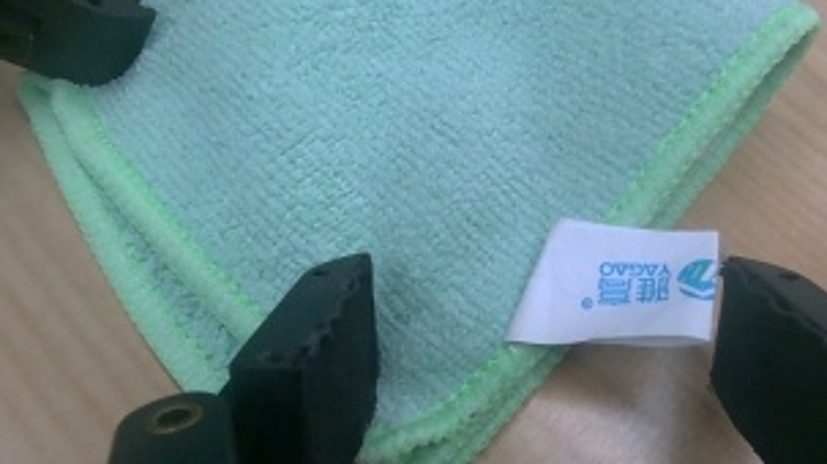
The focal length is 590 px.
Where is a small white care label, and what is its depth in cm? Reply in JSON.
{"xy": [623, 285], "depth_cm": 9.1}
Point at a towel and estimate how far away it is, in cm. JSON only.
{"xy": [394, 99], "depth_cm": 12.1}
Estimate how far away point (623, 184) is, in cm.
9.8
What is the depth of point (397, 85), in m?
0.12
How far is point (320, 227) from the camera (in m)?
0.10
